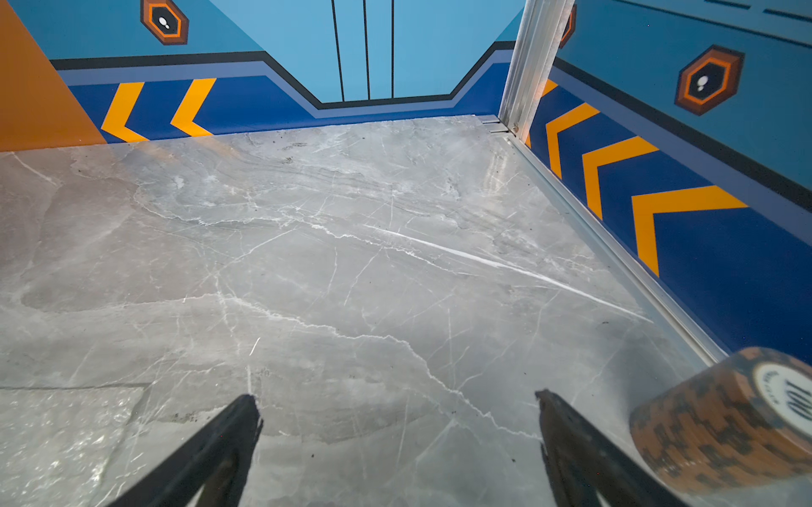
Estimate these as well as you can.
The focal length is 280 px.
how much sideways and how much vertical for the gripper to target the brown roll located at x=724, y=421 Answer: Right: 13.1 cm, then down: 2.1 cm.
